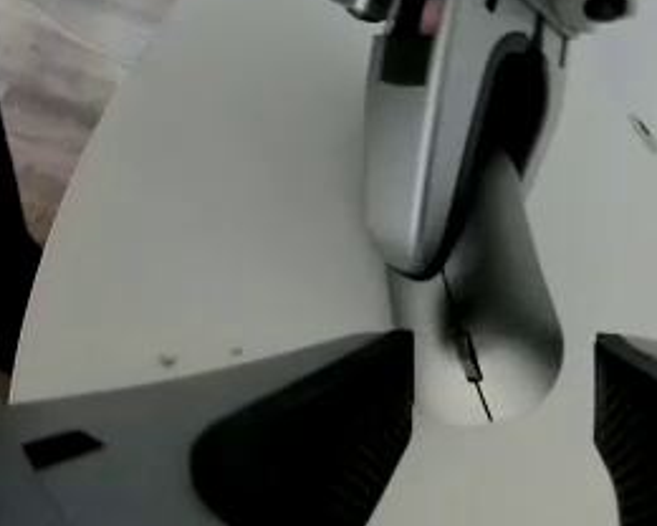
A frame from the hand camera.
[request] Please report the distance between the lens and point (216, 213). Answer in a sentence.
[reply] Point (216, 213) lies at roughly 196 millimetres from the camera.
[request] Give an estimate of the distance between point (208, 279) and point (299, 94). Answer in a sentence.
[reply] Point (208, 279) and point (299, 94) sit about 127 millimetres from each other.
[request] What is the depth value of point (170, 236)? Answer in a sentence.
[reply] From the viewpoint of this photo, point (170, 236) is 187 millimetres away.
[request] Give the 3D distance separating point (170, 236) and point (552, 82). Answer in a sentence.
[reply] The distance of point (170, 236) from point (552, 82) is about 180 millimetres.
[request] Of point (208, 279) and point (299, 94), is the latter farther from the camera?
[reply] yes
